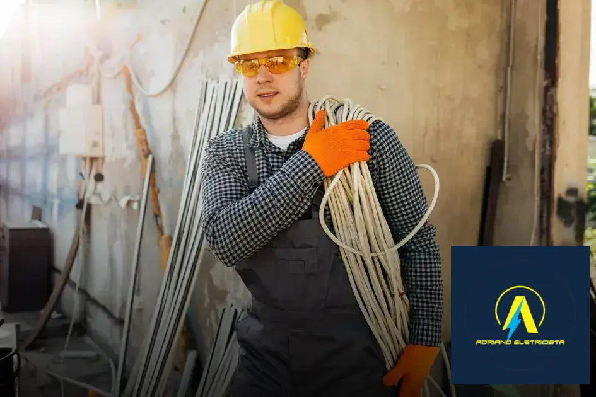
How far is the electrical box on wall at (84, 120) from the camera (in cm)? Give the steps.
Edges: (81, 83), (81, 156)
Physical size ≈ 31.6 cm
Apparent size = 156 - 83 = 73 px
Focal length ≈ 450 px
Depth = focal length × physical size / apparent size = 450 × 31.6 / 73 = 194.8 cm
